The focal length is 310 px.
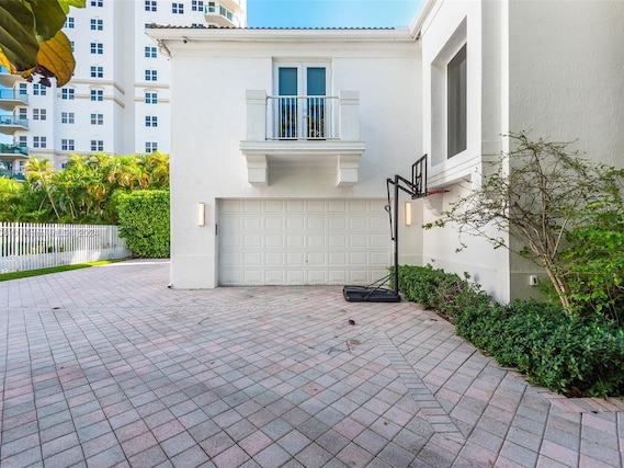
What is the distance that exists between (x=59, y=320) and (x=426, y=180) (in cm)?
730

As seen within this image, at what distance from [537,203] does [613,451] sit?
327 centimetres

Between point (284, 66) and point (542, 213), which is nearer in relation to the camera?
point (542, 213)

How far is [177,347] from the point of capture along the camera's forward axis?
4108mm

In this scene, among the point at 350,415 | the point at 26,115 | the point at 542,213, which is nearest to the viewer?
the point at 350,415

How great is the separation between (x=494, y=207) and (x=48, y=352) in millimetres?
6255

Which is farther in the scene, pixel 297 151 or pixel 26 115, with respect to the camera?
pixel 26 115

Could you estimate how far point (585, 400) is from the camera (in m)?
2.95

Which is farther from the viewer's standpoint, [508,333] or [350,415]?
[508,333]

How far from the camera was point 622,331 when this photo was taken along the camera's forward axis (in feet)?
10.4

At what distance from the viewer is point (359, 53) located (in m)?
7.62

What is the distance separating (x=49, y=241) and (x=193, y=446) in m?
12.1

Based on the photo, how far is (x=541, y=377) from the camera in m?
3.16

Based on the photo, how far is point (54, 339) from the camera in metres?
4.39

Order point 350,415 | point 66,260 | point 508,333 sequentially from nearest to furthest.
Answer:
point 350,415 → point 508,333 → point 66,260

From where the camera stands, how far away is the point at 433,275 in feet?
20.1

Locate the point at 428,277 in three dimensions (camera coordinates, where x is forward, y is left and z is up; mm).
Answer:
(6068, -2253, -845)

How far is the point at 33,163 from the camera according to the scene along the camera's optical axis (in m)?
15.4

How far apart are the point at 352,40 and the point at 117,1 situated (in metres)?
33.5

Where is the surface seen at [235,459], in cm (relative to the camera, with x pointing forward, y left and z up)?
(225, 55, -162)

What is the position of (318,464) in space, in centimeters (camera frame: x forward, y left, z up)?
(222, -5, -163)

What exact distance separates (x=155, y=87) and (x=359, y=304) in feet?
105

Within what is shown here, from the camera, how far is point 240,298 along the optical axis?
666 cm
